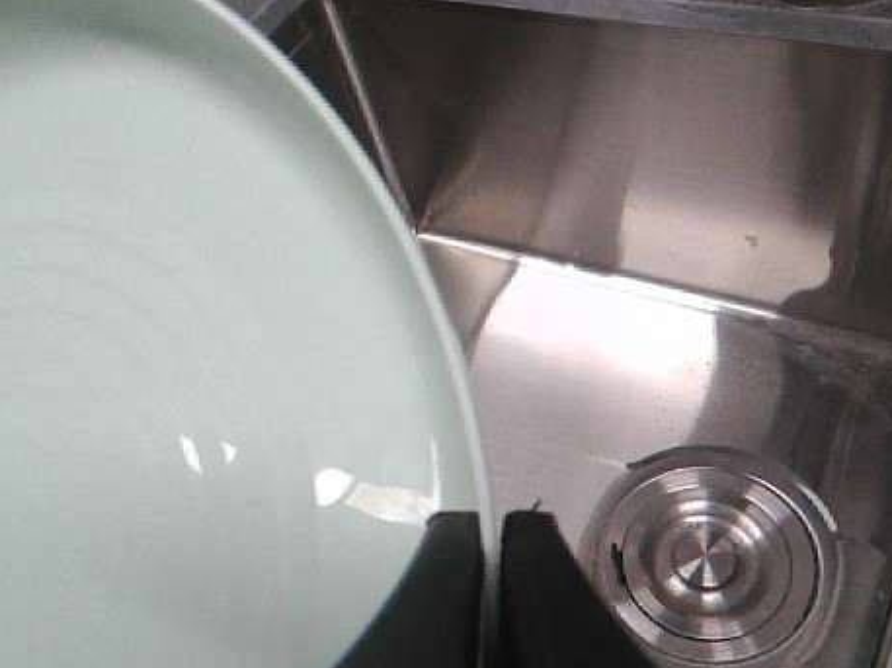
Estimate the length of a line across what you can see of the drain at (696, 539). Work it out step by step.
True span ≈ 13.3 cm
Endpoints: (623, 476), (815, 641)
Apparent span = √((815 - 623)² + (641 - 476)²) = 253 px
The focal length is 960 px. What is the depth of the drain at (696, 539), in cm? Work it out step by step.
Depth = focal length · true span / apparent span = 960 · 13.3 / 253 = 50.5 cm
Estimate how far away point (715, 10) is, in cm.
47.6
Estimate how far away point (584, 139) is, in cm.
57.7
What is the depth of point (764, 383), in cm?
57.5
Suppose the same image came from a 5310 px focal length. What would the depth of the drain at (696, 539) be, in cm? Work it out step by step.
Depth = focal length · true span / apparent span = 5310 · 13.3 / 253 = 279.1 cm
